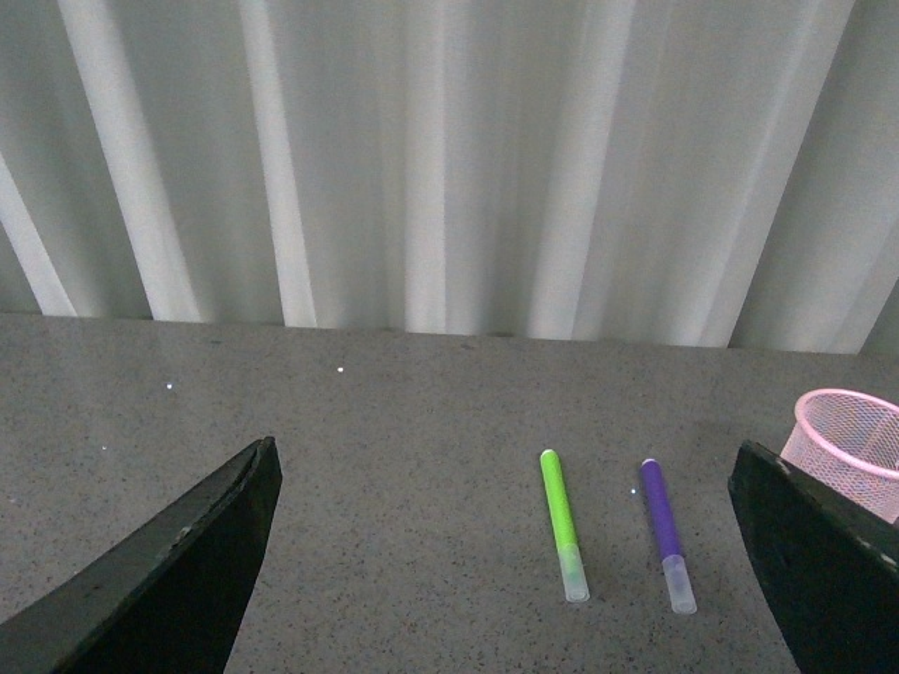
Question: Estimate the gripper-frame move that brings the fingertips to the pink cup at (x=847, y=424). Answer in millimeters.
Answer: right: 296 / down: 195 / forward: 259

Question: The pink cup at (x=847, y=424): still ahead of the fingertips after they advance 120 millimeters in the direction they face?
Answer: Yep

